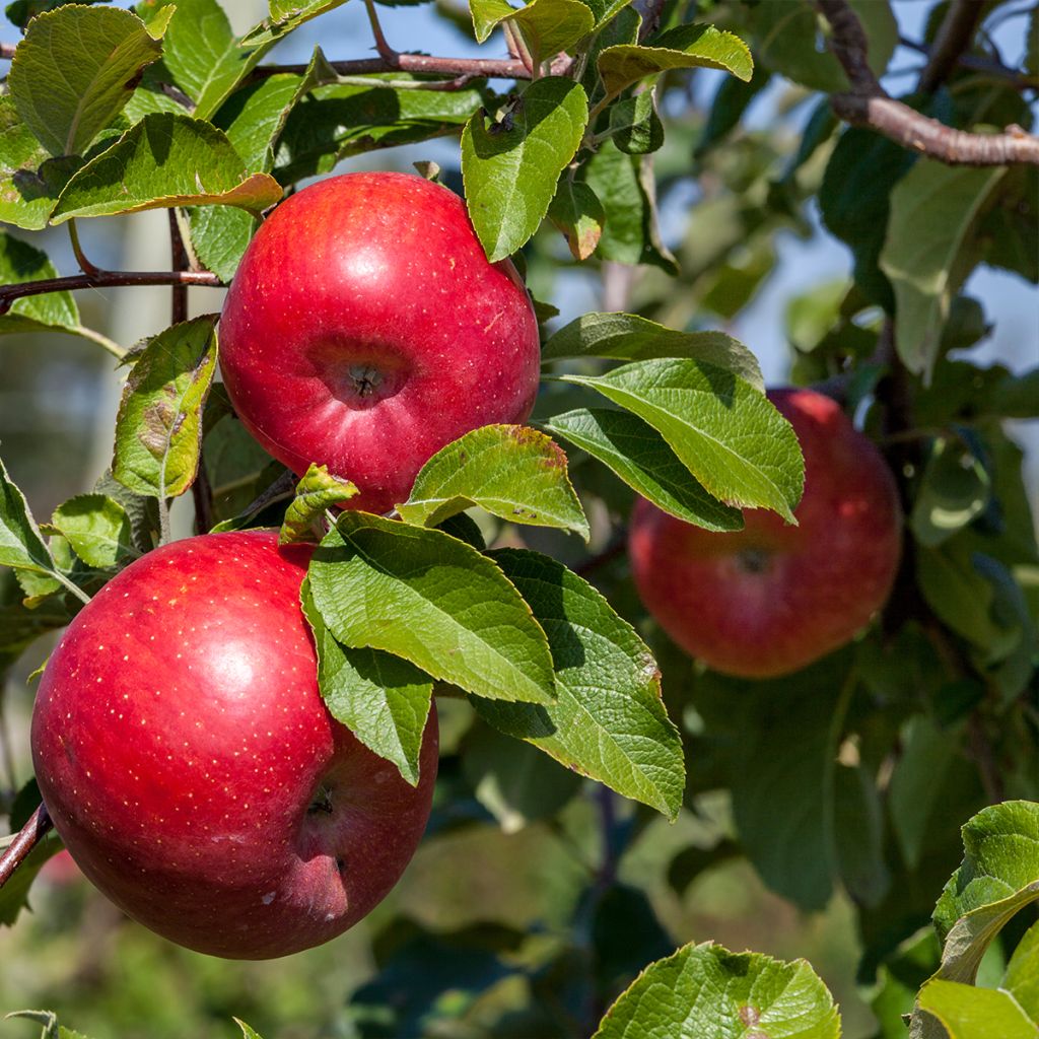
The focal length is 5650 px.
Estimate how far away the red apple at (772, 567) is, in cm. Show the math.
Edge pixels: (665, 632), (879, 452)
True span ≈ 7.8 cm
Apparent span = √((879 − 665)² + (632 − 452)²) = 280 px
Distance from the camera = focal length × true span ÷ apparent span = 5650 × 7.8 ÷ 280 = 157.4 cm
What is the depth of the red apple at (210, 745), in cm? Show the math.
Edge pixels: (234, 532), (236, 960)
True span ≈ 9.9 cm
Apparent span = √((236 − 234)² + (960 − 532)²) = 428 px
Distance from the camera = focal length × true span ÷ apparent span = 5650 × 9.9 ÷ 428 = 130.7 cm
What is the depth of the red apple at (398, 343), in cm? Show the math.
Edge pixels: (379, 172), (379, 514)
True span ≈ 8.1 cm
Apparent span = 514 − 172 = 342 px
Distance from the camera = focal length × true span ÷ apparent span = 5650 × 8.1 ÷ 342 = 133.8 cm
